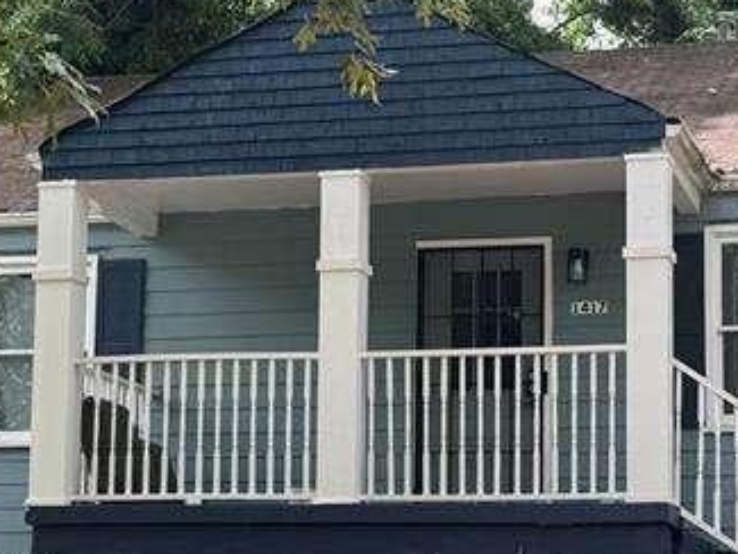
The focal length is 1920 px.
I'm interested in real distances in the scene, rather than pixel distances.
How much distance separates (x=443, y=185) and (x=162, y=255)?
2549 mm

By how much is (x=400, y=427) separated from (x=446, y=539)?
1905 millimetres

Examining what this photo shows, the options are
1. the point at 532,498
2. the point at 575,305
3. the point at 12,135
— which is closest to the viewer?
the point at 532,498

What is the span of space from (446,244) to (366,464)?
2.33 m

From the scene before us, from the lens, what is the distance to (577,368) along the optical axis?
1225 cm

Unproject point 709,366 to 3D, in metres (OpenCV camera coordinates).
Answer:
(2.24, 0.59, 12.58)

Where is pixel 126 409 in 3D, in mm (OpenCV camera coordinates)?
(-1614, 883, 12723)

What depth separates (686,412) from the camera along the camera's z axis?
12.6 metres

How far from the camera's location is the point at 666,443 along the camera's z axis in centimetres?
1098

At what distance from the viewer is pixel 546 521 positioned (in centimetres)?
1110

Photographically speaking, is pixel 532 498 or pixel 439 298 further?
pixel 439 298

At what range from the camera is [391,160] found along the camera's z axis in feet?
38.7

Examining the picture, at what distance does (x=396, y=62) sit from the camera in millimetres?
11873

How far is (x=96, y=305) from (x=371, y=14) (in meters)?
3.43

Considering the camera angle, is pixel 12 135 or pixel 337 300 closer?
pixel 337 300

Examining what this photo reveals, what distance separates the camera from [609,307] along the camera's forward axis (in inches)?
516

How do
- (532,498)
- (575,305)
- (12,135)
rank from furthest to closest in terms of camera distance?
1. (12,135)
2. (575,305)
3. (532,498)

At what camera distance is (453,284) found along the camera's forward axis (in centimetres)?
1364

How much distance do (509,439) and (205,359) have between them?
91.6 inches

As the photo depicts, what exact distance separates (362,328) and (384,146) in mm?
1130

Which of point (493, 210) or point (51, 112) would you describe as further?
point (493, 210)

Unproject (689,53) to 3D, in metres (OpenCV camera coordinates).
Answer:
(2.64, -1.85, 15.89)

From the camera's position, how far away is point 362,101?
11921 millimetres
